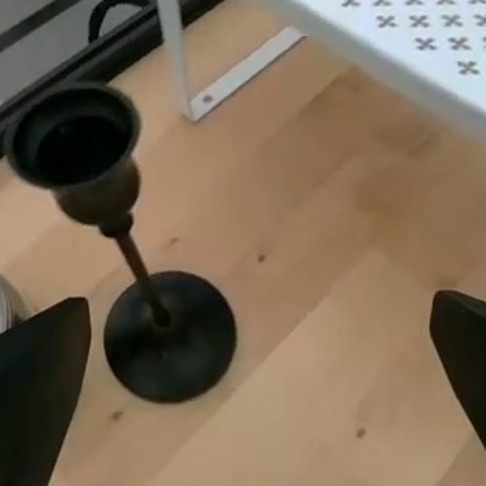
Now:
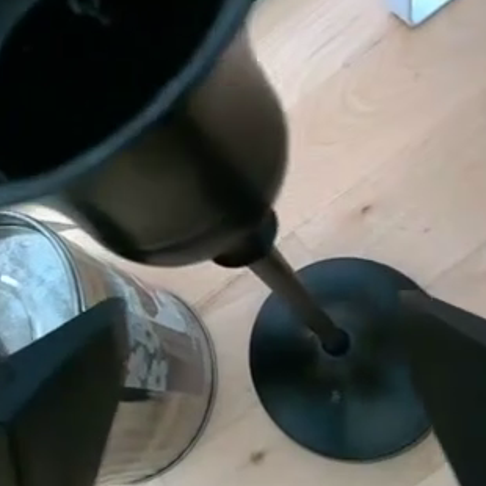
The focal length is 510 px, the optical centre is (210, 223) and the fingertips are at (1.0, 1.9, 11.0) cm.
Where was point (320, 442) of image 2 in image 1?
[157, 393]
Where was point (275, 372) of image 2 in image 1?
[123, 354]
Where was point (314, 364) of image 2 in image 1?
[152, 338]
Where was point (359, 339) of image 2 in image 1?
[177, 321]
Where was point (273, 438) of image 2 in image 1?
[125, 400]
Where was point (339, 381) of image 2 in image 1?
[167, 345]
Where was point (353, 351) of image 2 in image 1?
[174, 325]
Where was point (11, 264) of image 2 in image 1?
out of view
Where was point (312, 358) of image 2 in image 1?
[150, 334]
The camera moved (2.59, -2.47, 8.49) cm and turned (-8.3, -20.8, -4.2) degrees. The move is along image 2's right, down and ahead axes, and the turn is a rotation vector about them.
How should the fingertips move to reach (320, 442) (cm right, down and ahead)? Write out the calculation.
In image 1: (157, 393)
Lens distortion: small
Corrected for the turn = (157, 393) rotated by (8.3, 20.8, 4.2) degrees = (334, 319)
Parallax in y = 319 − 442 = -123 px
Pixels from centre = 319 − 223 = 96 px
Depth = (focal length × move down − pixels from centre × move ahead) ÷ parallax = (510 × (-2.47) − 96 × 8.49) ÷ (-123) = (-1259.7 − 815.04) ÷ (-123) = -2074.74 ÷ (-123) = 16.9 cm
Right of the camera = (x − centre x) × depth ÷ focal length = (320 − 210) × 16.9 ÷ 510 = 3.6 cm
Down from the camera = (y − centre y) × depth ÷ focal length = (442 − 223) × 16.9 ÷ 510 = 7.3 cm
From the fingertips = (right, down, depth) − fingertips = (3.6, 7.3, 16.9) − (1.0, 1.9, 11.0) = (2.6, 5.4, 5.9) cm
Between the fingers? no
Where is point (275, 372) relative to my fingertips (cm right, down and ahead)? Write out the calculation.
In image 1: (123, 354)
Lens distortion: small
Corrected for the turn = (123, 354) rotated by (8.3, 20.8, 4.2) degrees = (304, 277)
Parallax in y = 277 − 372 = -95 px
Pixels from centre = 277 − 223 = 54 px
Depth = (focal length × move down − pixels from centre × move ahead) ÷ parallax = (510 × (-2.47) − 54 × 8.49) ÷ (-95) = (-1259.7 − 458.46) ÷ (-95) = -1718.16 ÷ (-95) = 18.1 cm
Right of the camera = (x − centre x) × depth ÷ focal length = (275 − 210) × 18.1 ÷ 510 = 2.3 cm
Down from the camera = (y − centre y) × depth ÷ focal length = (372 − 223) × 18.1 ÷ 510 = 5.3 cm
From the fingertips = (right, down, depth) − fingertips = (2.3, 5.3, 18.1) − (1.0, 1.9, 11.0) = (1.3, 3.4, 7.1) cm
Between the fingers? no
